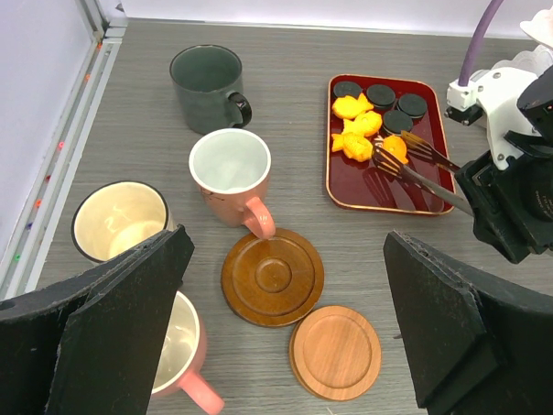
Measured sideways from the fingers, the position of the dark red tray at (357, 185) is 8.9 centimetres to the right.
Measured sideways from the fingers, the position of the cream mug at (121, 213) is 17.8 centimetres to the left.
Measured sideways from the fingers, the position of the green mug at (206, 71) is 11.3 centimetres to the left.
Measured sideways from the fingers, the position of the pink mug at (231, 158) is 6.6 centimetres to the left.
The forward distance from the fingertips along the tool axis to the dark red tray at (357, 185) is 23.2 centimetres.
